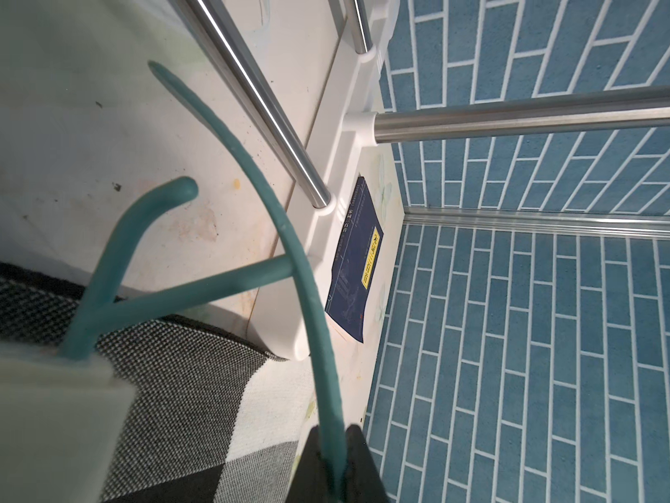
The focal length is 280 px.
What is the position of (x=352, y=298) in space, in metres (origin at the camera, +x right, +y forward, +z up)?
(0.023, 0.386, -0.063)

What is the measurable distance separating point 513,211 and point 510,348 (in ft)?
0.95

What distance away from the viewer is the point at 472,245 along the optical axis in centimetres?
68.3

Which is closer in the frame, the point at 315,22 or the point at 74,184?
the point at 74,184

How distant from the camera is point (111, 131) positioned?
0.12 meters

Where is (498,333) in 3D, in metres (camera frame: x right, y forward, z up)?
(0.351, 0.594, -0.167)

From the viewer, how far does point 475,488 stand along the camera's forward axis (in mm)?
507

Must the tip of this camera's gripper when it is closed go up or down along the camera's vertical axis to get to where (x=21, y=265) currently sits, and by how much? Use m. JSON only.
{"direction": "up", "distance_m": 0.052}

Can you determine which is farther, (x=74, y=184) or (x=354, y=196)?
(x=354, y=196)

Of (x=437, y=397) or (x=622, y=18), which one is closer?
(x=622, y=18)

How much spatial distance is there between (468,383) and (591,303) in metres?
0.29

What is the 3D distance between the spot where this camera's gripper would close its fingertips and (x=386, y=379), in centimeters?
59.5

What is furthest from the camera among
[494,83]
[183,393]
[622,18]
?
[494,83]

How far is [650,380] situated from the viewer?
48.8 cm

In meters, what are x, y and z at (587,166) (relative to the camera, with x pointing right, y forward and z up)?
(0.446, 0.505, 0.139)

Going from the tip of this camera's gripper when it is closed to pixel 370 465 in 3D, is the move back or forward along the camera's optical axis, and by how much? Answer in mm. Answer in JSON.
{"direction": "back", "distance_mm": 23}

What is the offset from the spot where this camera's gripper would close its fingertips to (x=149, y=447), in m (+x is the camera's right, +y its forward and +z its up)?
(-0.095, 0.046, -0.037)

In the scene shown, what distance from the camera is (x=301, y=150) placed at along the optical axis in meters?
0.18

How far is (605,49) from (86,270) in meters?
0.55

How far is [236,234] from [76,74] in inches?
3.94

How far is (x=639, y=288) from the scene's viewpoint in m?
0.55

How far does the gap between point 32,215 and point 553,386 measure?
0.73 m

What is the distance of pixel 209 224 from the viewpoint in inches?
6.56

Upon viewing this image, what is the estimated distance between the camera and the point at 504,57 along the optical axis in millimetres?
395

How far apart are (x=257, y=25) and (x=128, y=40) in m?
0.09

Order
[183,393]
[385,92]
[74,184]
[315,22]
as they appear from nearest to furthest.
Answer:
[74,184] < [183,393] < [315,22] < [385,92]

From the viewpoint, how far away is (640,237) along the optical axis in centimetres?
57.6
